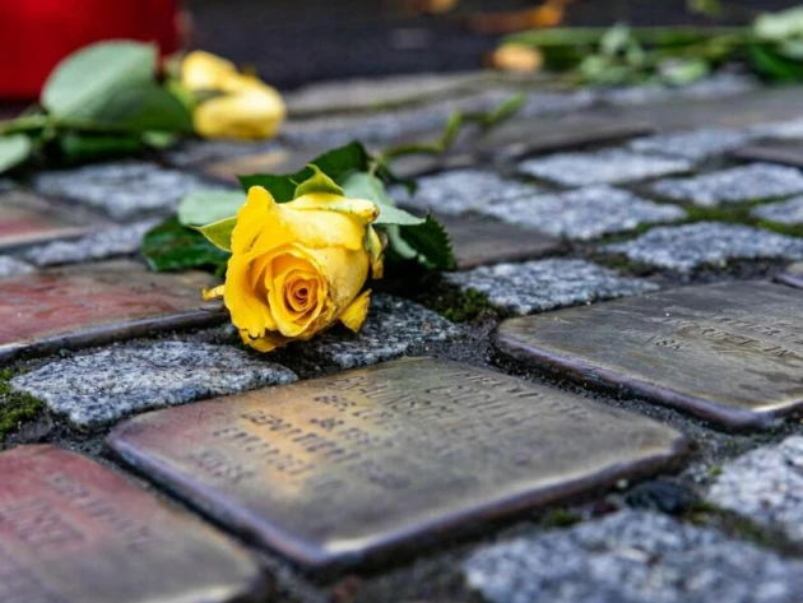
distance from camera to the surface at column 261, row 112 (millimetres) ... 941
the green leaf at column 325, row 165 depth from viewpoint (millimetres) ... 630
distance camera to the grey cobblestone at column 144, row 380 (millimetres) ... 542
Euclidean the rose bloom at column 300, row 267–the surface at column 29, row 479 (millimetres) ... 102
the surface at column 147, row 505 or the rose bloom at column 300, row 267 nearer camera ... surface at column 147, row 505
the surface at column 204, row 432 distance to camera (millimetres) ... 495
lens-to-surface at column 29, row 479 distance (millimetres) ... 477
the green leaf at column 325, row 165 → the grey cobblestone at column 144, row 380 length (millimetres) ... 121
